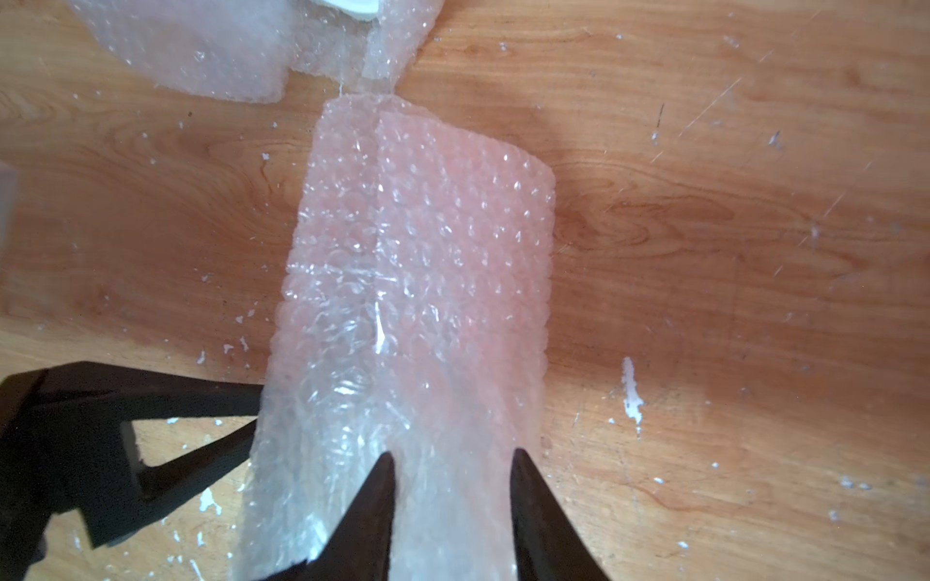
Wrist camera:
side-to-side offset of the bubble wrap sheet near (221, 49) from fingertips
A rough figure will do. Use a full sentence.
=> The arm's lateral step to align the jaws with the bubble wrap sheet near (221, 49) is 11 centimetres to the left.
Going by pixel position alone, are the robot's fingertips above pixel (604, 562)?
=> Yes.
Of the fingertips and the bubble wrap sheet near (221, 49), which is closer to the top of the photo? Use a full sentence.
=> The bubble wrap sheet near (221, 49) is nearer the top of the photo than the fingertips.
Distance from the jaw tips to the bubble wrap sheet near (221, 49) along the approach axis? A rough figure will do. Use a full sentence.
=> The axial distance from the jaws to the bubble wrap sheet near (221, 49) is 12 centimetres.
